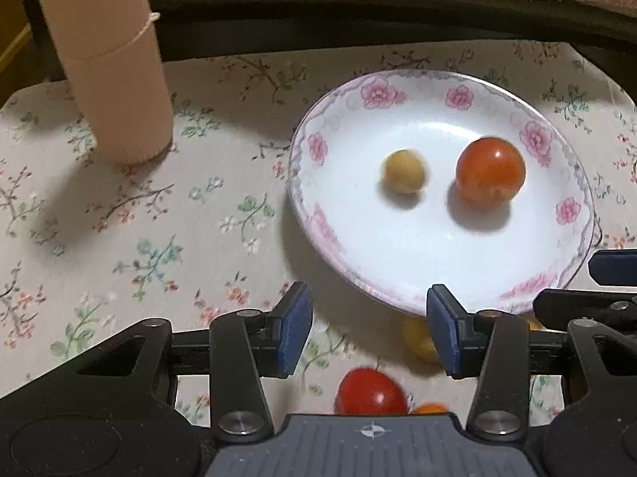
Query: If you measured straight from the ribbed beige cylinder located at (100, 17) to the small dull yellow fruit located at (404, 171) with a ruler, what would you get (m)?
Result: 0.191
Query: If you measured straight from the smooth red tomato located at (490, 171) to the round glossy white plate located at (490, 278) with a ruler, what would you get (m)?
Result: 0.061
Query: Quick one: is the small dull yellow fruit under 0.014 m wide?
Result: No
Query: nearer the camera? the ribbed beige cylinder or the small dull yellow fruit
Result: ribbed beige cylinder
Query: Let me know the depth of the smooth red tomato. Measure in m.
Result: 0.242
